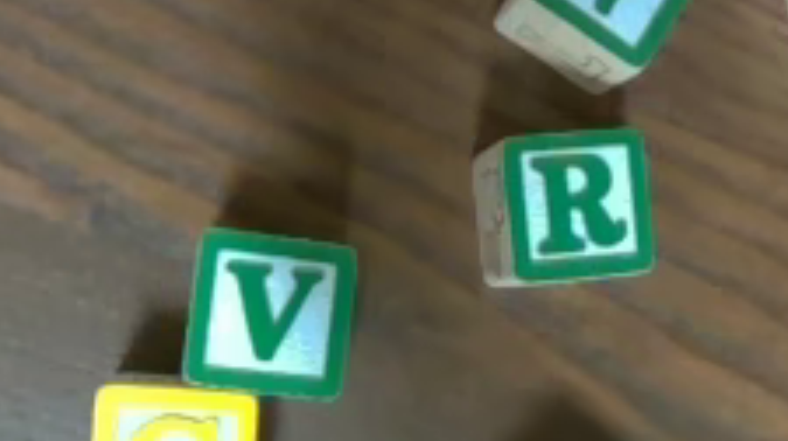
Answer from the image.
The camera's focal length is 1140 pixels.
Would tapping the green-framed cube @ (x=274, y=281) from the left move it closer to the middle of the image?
Yes.
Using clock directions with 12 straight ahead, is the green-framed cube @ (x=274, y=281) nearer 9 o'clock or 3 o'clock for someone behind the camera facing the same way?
9 o'clock.
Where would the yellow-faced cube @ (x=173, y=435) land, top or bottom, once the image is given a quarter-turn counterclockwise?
Bottom.
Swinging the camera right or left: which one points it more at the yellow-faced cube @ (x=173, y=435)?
Left.
